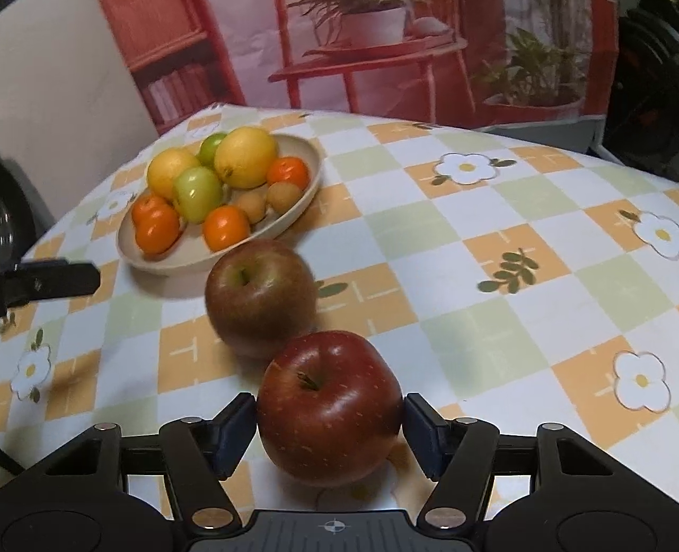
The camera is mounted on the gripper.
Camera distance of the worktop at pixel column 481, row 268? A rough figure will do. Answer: about 25 cm
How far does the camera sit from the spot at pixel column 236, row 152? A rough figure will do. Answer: about 32 cm
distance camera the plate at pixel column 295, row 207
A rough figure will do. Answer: about 28 cm
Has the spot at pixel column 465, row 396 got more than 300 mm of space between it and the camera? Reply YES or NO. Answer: NO
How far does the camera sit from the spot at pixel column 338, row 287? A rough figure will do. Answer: about 26 cm
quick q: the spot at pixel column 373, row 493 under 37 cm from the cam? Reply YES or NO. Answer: YES
